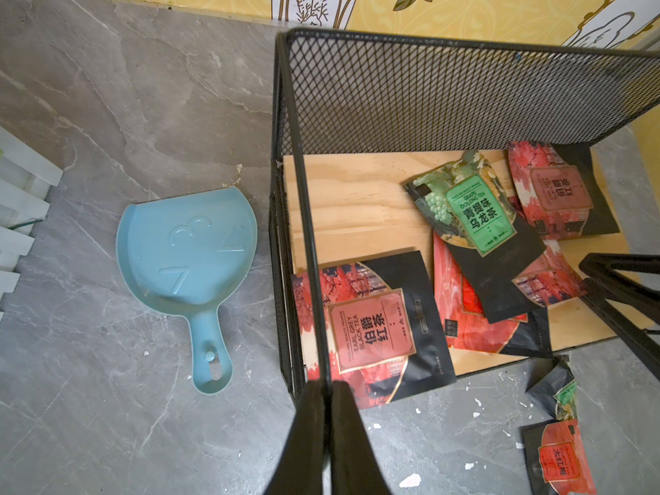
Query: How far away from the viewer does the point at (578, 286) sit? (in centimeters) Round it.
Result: 21 centimeters
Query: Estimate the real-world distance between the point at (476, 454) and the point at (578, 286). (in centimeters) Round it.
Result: 25 centimeters
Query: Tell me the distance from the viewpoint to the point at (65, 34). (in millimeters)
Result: 325 millimeters
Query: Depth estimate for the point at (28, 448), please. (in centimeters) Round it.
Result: 25 centimeters
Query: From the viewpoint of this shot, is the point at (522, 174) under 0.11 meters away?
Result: no
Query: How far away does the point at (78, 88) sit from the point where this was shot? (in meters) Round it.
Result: 0.32 meters
